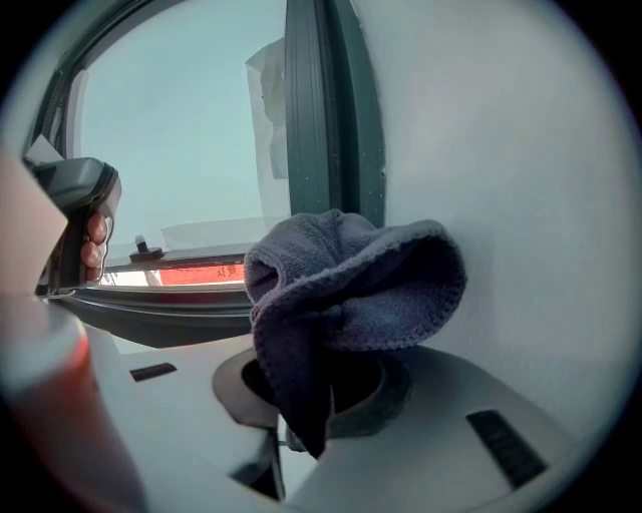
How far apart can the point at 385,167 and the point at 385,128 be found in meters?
0.026

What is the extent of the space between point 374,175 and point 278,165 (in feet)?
0.535

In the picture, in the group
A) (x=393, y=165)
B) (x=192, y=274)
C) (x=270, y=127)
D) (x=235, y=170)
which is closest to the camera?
(x=393, y=165)

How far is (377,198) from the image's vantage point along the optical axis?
0.099 m

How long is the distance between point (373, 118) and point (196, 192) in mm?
343

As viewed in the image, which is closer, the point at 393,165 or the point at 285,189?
the point at 393,165

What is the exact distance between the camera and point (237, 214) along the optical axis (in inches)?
11.21

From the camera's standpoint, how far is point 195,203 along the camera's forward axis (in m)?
0.258

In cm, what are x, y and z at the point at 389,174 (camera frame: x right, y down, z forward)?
(4.4, -5.1, 8.6)

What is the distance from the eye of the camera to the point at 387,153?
0.272 ft

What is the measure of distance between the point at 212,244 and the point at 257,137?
0.800 ft

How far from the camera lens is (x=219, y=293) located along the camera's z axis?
0.252 m

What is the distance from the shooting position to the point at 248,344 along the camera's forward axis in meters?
0.078

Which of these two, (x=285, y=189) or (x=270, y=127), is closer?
(x=270, y=127)

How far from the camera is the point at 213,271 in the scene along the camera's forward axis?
0.287 metres

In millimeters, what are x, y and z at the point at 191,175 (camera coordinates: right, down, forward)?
(-268, -160, 234)

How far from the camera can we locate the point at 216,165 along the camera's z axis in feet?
0.780
